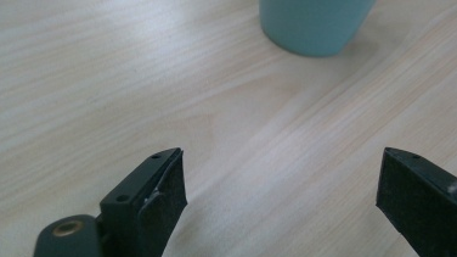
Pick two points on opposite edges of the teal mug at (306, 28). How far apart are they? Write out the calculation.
True size: about 6.1 cm
Edge pixels: (263, 28), (357, 28)
Apparent size = 357 - 263 = 94 px
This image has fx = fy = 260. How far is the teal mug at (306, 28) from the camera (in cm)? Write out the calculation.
Distance from the camera = focal length * true size / apparent size = 260 * 6.1 / 94 = 16.9 cm
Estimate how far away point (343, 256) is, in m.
0.12
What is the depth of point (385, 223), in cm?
12.9
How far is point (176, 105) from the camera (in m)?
0.15
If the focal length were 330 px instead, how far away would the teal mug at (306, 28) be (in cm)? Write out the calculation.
Distance from the camera = focal length * true size / apparent size = 330 * 6.1 / 94 = 21.4 cm
